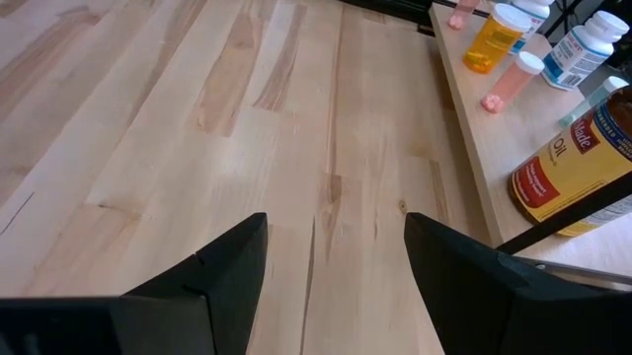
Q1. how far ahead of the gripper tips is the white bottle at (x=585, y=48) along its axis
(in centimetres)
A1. 30.6

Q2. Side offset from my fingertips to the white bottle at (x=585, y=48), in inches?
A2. 11.9 right

